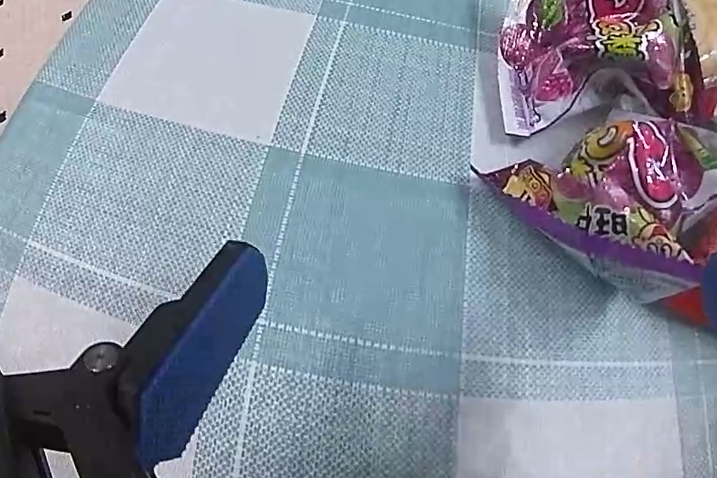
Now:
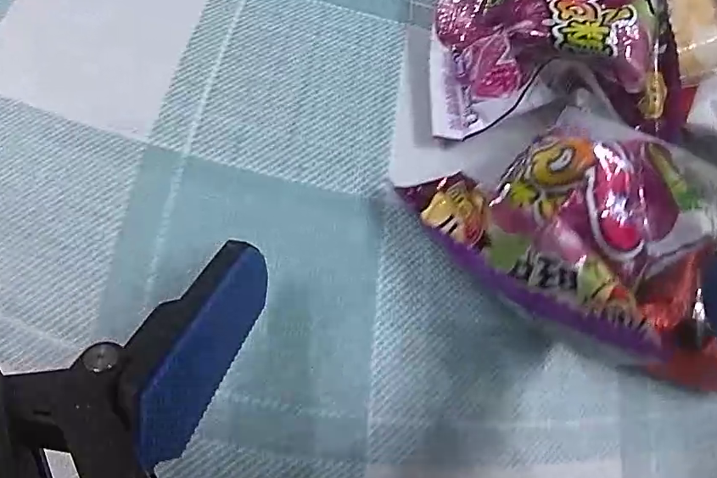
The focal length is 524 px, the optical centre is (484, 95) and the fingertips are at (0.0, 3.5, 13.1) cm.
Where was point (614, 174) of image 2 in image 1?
[649, 143]
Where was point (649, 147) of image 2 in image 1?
[678, 128]
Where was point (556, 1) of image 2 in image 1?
[597, 22]
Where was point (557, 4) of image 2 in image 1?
[598, 24]
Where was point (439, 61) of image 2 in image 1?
[505, 77]
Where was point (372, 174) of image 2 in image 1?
[457, 165]
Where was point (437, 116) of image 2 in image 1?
[507, 119]
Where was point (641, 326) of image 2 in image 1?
[679, 254]
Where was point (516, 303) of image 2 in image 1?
[580, 253]
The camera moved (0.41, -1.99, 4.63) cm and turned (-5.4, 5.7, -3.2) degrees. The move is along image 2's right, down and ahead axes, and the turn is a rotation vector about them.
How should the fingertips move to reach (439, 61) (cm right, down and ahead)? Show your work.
Same point in image 1: (505, 77)
Lens distortion: small
Corrected for the turn = (505, 77) rotated by (5.4, -5.7, 3.2) degrees = (455, 27)
Disparity in y = 27 - 61 = -34 px
Pixels from centre = 27 - 95 = -68 px
Depth = (focal length * move down - pixels from centre * move ahead) / disparity = (524 * (-1.99) - (-68) * 4.63) / (-34) = (-1042.76 - (-314.84)) / (-34) = -727.92 / (-34) = 21.4 cm
Right of the camera = (x - centre x) * depth / focal length = (439 - 484) * 21.4 / 524 = -1.8 cm
Down from the camera = (y - centre y) * depth / focal length = (61 - 95) * 21.4 / 524 = -1.4 cm
From the fingertips = (right, down, depth) - fingertips = (-1.8, -1.4, 21.4) - (0.0, 3.5, 13.1) = (-1.8, -4.9, 8.3) cm
Would the fingertips close on that exact spot? no
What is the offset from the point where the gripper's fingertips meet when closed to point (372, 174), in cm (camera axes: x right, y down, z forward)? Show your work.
Same point in image 1: (457, 165)
Lens distortion: small
Corrected for the turn = (457, 165) rotated by (5.4, -5.7, 3.2) degrees = (402, 113)
Disparity in y = 113 - 174 = -61 px
Pixels from centre = 113 - 95 = 18 px
Depth = (focal length * move down - pixels from centre * move ahead) / disparity = (524 * (-1.99) - 18 * 4.63) / (-61) = (-1042.76 - 83.34) / (-61) = -1126.1 / (-61) = 18.5 cm
Right of the camera ~ -4.1 cm
Down from the camera ~ 2.9 cm
From the fingertips = (right, down, depth) - fingertips = (-4.1, 2.9, 18.5) - (0.0, 3.5, 13.1) = (-4.1, -0.6, 5.4) cm
Would the fingertips close on that exact spot? no
